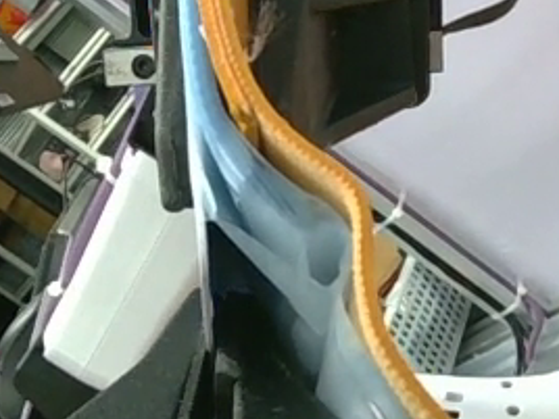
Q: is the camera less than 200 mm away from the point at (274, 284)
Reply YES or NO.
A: YES
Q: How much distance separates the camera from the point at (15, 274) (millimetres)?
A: 4563
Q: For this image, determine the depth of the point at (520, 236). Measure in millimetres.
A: 784
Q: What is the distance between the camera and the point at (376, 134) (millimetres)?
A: 760
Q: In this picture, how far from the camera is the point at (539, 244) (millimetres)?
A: 784
